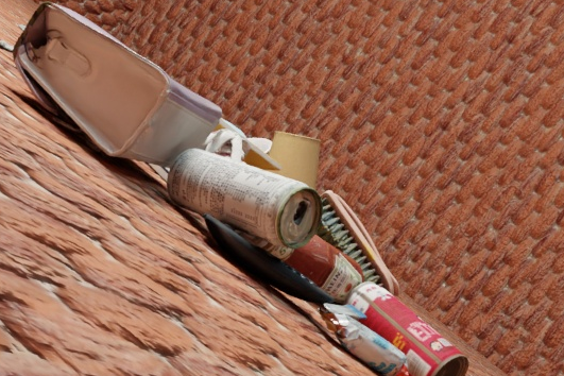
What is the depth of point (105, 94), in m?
0.861
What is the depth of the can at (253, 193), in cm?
86.7
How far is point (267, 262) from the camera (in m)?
0.832
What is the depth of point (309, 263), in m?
0.939
